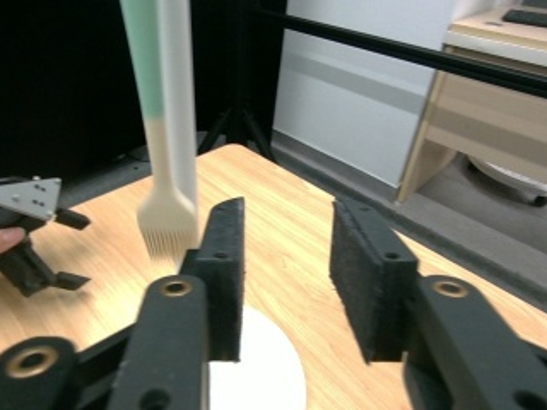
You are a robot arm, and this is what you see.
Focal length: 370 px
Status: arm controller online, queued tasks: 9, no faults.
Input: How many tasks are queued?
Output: 9 tasks
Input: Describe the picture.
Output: A black gripper reaches over a light wooden table with a white round object on it, while a brush with a mint-green and cream handle is seen upright on the left near another gripper-like device.
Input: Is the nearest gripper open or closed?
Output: It's open.
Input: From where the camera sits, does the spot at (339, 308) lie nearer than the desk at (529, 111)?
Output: yes
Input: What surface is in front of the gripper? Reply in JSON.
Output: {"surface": "light wood-grain tabletop"}
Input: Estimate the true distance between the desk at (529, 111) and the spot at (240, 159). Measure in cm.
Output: 101.0 centimeters
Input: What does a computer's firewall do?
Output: It filters network traffic to block unwanted connections.
